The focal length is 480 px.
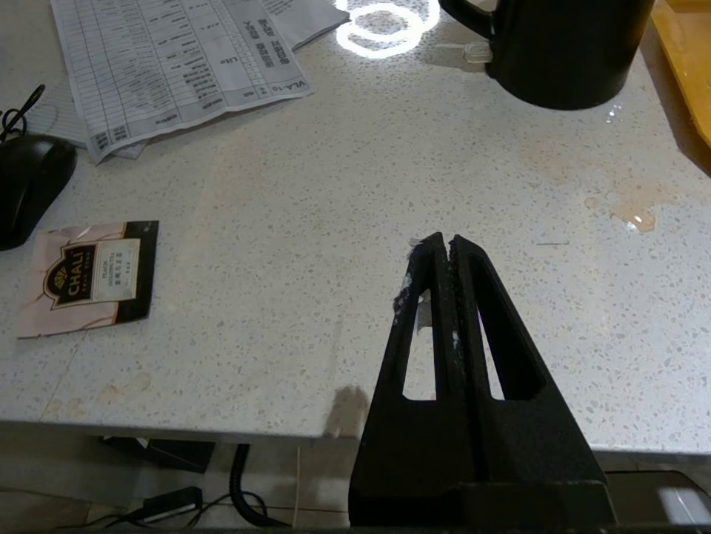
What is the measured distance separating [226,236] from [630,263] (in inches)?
12.34

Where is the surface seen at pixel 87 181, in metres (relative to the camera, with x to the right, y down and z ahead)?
(-0.229, -0.074, 0.438)

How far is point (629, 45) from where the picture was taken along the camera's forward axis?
39.7 cm

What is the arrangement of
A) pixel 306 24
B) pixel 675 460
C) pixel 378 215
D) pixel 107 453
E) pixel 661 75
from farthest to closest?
pixel 107 453, pixel 306 24, pixel 661 75, pixel 378 215, pixel 675 460

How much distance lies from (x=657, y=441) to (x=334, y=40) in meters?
0.473

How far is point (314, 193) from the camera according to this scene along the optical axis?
1.336 feet

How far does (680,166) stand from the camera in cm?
38.8

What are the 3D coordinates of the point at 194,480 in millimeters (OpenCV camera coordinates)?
(-364, 487, 1129)

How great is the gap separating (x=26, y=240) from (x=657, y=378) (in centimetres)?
48.5

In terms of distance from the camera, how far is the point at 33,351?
0.360 metres

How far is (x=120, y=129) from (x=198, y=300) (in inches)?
7.64

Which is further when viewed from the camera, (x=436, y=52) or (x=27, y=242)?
(x=436, y=52)

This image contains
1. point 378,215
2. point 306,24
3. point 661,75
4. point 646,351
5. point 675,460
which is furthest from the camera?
point 306,24

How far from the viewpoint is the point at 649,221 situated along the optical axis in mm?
363

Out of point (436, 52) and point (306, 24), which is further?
point (306, 24)

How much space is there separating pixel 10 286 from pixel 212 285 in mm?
155

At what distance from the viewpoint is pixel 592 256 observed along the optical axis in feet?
1.152

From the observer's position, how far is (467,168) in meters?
0.408

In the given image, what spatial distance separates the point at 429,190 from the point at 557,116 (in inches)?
5.91

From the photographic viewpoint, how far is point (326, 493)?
109.2cm

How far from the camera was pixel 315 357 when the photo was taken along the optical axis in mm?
333

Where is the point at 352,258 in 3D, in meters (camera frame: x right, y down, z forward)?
(-0.001, -0.007, 0.370)

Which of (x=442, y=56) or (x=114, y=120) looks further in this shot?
(x=442, y=56)
